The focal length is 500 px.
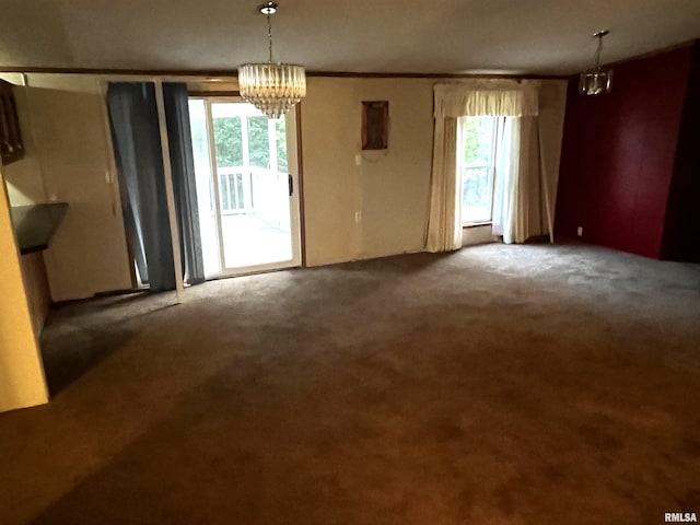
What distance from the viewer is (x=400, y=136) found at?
5879 millimetres

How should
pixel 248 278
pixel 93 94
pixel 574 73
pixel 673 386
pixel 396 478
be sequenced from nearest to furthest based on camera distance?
pixel 396 478, pixel 673 386, pixel 93 94, pixel 248 278, pixel 574 73

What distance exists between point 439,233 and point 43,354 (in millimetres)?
4399

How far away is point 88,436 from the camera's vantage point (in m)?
2.70

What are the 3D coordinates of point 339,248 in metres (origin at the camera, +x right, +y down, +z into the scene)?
(-0.12, -0.16, 5.88)

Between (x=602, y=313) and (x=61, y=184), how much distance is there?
16.0 ft

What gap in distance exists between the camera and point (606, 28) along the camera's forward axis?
450 centimetres

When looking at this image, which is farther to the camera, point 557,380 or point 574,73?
point 574,73

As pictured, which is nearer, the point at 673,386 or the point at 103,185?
the point at 673,386

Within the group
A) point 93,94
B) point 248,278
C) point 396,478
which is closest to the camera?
point 396,478

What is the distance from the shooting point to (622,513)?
215cm

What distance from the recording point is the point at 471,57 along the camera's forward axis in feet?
17.0

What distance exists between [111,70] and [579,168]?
18.3ft

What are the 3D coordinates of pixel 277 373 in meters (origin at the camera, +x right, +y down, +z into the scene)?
(-0.49, 0.74, 3.36)

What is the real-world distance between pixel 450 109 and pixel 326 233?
2.07 m

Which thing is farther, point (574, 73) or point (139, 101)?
point (574, 73)

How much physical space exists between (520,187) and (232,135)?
3676 mm

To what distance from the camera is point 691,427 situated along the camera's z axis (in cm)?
271

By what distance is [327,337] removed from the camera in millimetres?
3898

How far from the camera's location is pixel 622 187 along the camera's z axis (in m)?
6.07

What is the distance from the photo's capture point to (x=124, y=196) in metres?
4.72

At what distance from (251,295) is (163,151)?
4.99 feet

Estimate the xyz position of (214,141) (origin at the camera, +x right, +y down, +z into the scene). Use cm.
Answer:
(-136, -121, 505)
